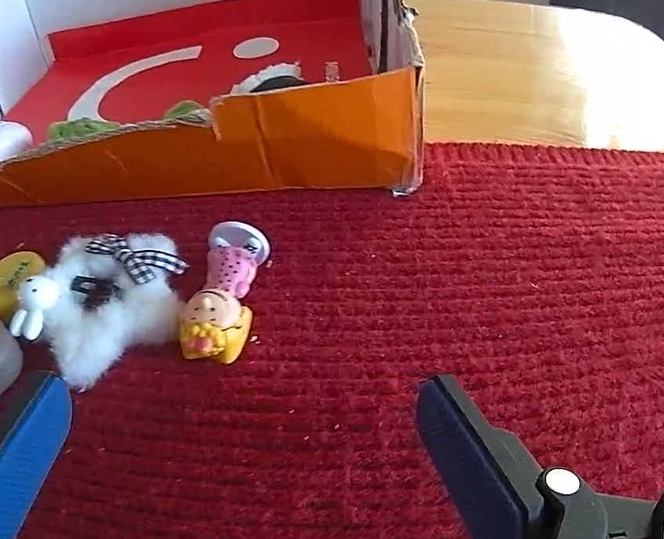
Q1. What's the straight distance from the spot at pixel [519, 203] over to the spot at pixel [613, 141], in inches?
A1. 4.1 inches

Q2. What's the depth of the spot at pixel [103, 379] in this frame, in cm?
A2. 14.1 centimeters

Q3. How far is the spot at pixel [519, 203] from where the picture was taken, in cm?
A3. 19.4 centimeters

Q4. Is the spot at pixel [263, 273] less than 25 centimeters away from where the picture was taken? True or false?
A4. true

